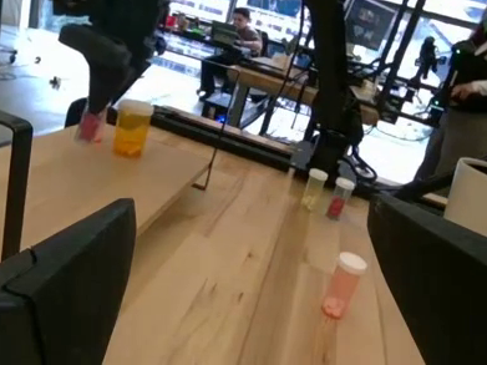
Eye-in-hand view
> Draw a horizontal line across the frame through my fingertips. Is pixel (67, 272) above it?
No.
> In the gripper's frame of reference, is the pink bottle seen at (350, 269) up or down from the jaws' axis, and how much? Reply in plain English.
The gripper's vertical error to the pink bottle seen at (350, 269), expressed in its own frame, is 18.6 centimetres down.
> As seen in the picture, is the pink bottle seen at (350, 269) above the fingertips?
No.
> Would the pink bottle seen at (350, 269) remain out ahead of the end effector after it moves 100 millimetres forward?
Yes
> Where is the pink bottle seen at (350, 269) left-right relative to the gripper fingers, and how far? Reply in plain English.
With respect to the gripper tips, the lateral displacement of the pink bottle seen at (350, 269) is 11.8 centimetres to the right.
